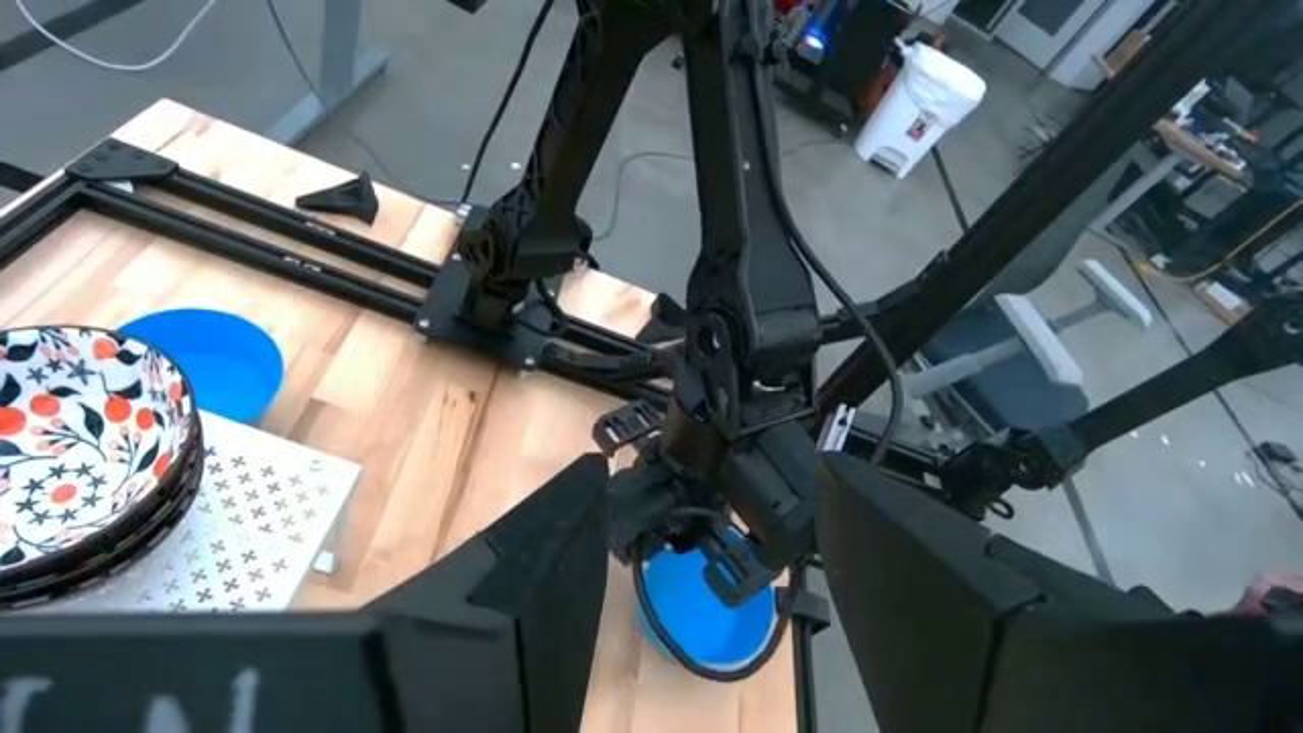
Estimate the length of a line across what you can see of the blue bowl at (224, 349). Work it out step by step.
Actual size ≈ 10.8 cm
Edges: (170, 309), (270, 405)
Size in the image = √((270 - 170)² + (405 - 309)²) = 139 px
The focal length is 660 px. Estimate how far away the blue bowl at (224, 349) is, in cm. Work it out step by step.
Depth = focal length · actual size / size in the image = 660 · 10.8 / 139 = 51.3 cm
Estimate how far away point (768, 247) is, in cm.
38.4
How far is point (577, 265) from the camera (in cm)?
81.7
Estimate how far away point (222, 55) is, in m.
2.096
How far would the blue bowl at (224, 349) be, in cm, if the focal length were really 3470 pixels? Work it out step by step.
Depth = focal length · actual size / size in the image = 3470 · 10.8 / 139 = 269.6 cm
